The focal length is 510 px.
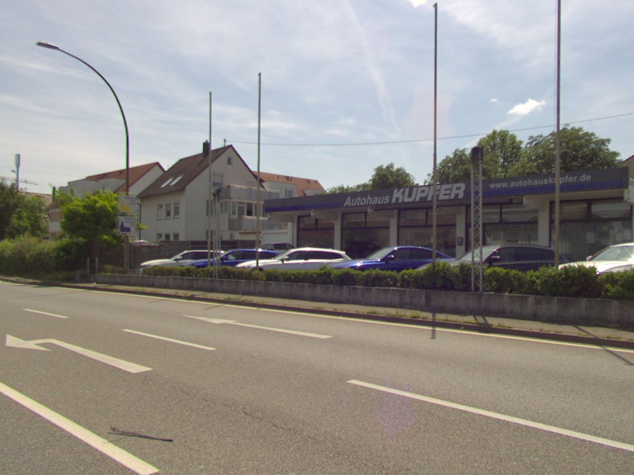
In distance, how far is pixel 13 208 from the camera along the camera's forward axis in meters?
54.1

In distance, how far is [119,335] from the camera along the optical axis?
949 centimetres

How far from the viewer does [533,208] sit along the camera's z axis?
20.6 m

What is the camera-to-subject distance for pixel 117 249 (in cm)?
2776

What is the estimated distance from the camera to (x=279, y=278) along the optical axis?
15.7m

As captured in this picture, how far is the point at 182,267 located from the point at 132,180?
50681mm

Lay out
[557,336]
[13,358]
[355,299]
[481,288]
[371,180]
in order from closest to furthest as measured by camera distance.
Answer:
[13,358], [557,336], [481,288], [355,299], [371,180]

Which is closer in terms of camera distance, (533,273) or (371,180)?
(533,273)

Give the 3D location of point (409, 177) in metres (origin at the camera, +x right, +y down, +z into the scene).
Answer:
(10.21, -6.42, 56.15)

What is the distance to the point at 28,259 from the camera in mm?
32327

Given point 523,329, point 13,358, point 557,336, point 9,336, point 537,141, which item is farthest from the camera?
point 537,141

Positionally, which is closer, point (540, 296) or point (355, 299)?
point (540, 296)

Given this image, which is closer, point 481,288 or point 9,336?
point 9,336

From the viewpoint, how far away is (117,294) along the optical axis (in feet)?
65.0

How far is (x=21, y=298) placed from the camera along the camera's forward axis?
61.4 ft

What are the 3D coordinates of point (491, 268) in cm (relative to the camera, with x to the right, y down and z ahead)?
(372, 65, 1073)

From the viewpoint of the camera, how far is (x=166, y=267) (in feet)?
81.7

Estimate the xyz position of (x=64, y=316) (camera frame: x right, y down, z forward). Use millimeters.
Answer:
(-6028, 1838, 12755)

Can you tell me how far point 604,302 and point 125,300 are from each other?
1389cm

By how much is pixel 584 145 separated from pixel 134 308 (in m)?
39.9

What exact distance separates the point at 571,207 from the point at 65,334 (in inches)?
768

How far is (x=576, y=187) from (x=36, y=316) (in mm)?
17703

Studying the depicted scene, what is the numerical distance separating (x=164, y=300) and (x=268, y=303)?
457 cm
